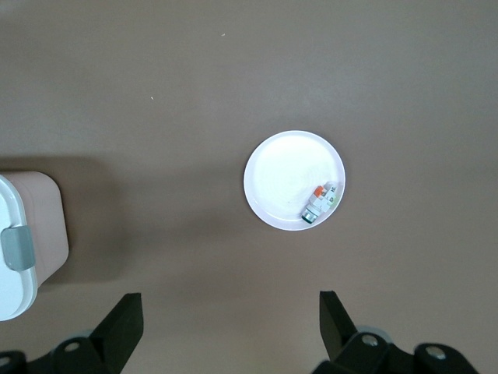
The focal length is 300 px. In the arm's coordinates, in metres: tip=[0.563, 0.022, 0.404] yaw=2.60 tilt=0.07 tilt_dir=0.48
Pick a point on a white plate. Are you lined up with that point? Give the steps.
White plate: pixel (280, 184)
Spot straight below the gripper: (251, 181)
Offset right in the picture ≈ 0.054 m
Offset up in the picture ≈ -0.007 m
Picture right, in the arm's axes = (cos(yaw), sin(yaw)) = (cos(2.60), sin(2.60)) = (-0.857, 0.516)
Picture up, in the arm's axes = (-sin(yaw), cos(yaw)) = (-0.516, -0.857)
Move = offset right · picture right + offset up · picture up = 0.054 · (-0.857, 0.516) + (-0.007) · (-0.516, -0.857) = (-0.043, 0.034) m
New position = tip + move = (0.563, 0.022) + (-0.043, 0.034) = (0.520, 0.056) m
Distance to move = √((-0.043)² + 0.034²) = 0.055 m
Lined up (within 0.02 m)? 0.055 ≥ 0.02, so no
